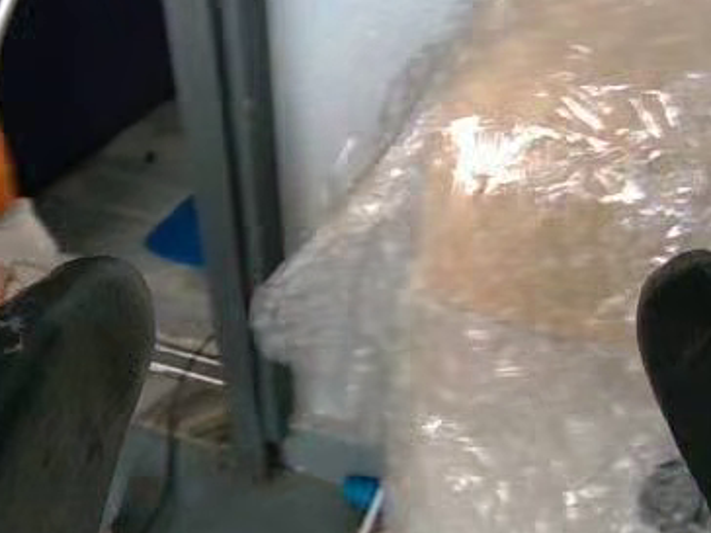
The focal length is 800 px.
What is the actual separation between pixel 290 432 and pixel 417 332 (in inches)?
32.29

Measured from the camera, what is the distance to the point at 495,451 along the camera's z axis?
0.18 metres

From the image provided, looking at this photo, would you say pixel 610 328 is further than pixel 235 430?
No

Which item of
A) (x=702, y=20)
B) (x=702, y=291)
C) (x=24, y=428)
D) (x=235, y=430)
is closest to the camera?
(x=24, y=428)

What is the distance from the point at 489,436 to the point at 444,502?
0.093 feet

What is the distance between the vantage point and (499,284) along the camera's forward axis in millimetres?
156

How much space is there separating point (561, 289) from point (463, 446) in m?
0.05

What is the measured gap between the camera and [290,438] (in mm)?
969

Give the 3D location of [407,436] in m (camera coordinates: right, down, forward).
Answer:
(0.013, 0.042, 0.194)

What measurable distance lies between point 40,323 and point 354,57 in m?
0.68

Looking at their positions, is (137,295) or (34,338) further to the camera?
(137,295)

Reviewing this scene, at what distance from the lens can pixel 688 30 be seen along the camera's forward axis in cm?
13.9

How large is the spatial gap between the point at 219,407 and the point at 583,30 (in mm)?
915

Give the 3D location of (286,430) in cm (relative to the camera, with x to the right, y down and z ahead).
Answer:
(-8.5, 20.1, 96.4)

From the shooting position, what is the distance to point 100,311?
0.09 meters

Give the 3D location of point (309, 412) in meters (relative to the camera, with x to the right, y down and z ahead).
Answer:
(-0.056, 0.178, 0.959)

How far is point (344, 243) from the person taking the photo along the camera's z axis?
186 millimetres

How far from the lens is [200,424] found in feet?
3.26

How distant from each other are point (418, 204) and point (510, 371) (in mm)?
40

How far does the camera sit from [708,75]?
13.1 centimetres

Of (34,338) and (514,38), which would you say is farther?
(514,38)

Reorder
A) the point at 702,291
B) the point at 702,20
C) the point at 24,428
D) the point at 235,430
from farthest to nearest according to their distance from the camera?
the point at 235,430 → the point at 702,20 → the point at 702,291 → the point at 24,428

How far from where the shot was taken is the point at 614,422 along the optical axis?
0.505ft
